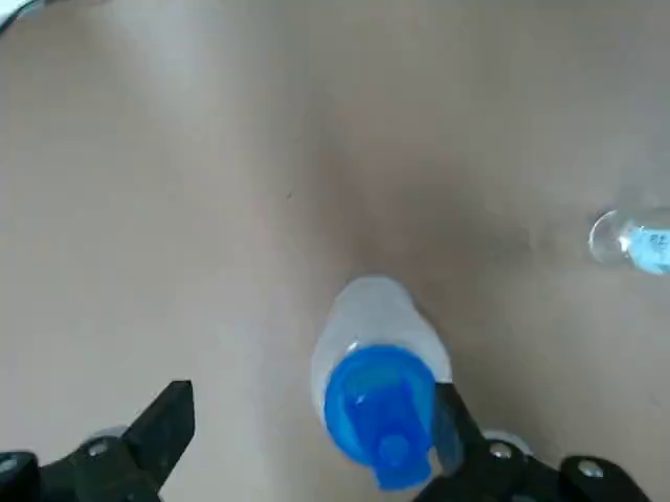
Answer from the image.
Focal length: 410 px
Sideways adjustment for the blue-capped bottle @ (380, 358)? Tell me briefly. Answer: Best guess: 0.029 m right.
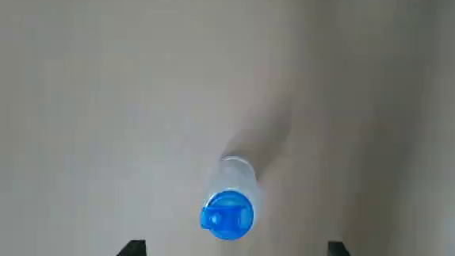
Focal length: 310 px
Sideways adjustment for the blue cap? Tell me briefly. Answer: Best guess: 0.030 m left.
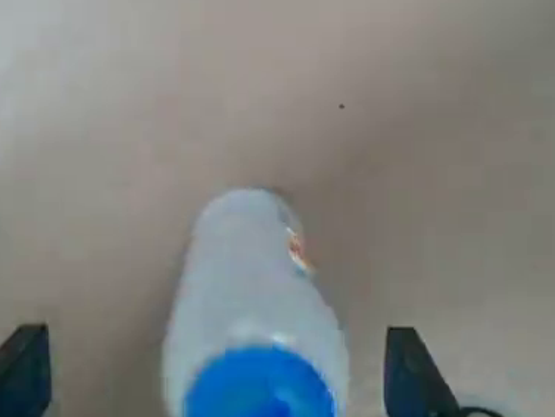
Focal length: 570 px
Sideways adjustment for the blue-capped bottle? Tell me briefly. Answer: Best guess: 0.009 m right.
